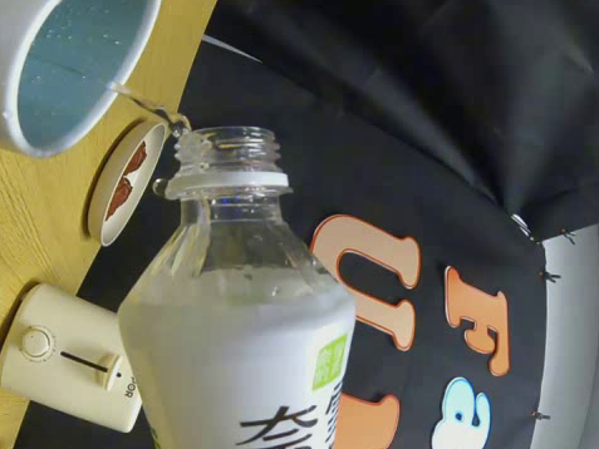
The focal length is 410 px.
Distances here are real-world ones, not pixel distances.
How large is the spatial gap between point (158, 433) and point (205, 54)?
1.013 m

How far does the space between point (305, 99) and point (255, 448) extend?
1.005 m

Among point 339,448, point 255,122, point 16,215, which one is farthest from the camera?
point 255,122

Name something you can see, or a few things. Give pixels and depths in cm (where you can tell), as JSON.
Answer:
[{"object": "clear plastic bottle", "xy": [242, 371]}, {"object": "knob", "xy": [37, 344], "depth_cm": 27.4}]

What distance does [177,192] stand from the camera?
9.3cm

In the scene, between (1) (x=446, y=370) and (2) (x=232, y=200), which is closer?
(2) (x=232, y=200)

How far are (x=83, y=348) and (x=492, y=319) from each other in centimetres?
99.6

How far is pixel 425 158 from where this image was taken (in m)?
1.120

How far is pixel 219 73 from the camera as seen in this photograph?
90.9 centimetres

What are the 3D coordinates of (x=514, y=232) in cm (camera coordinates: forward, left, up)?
(122.4, -70.1, 0.7)

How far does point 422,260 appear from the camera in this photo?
0.929 m

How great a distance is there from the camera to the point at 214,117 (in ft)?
2.778

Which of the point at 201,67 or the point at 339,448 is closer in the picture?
the point at 339,448

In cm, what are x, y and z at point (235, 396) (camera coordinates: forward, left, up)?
(7.5, 1.2, -3.9)

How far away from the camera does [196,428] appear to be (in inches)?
3.02

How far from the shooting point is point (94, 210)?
1.326 feet

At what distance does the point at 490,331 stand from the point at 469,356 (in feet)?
0.430

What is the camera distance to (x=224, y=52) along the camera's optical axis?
938mm
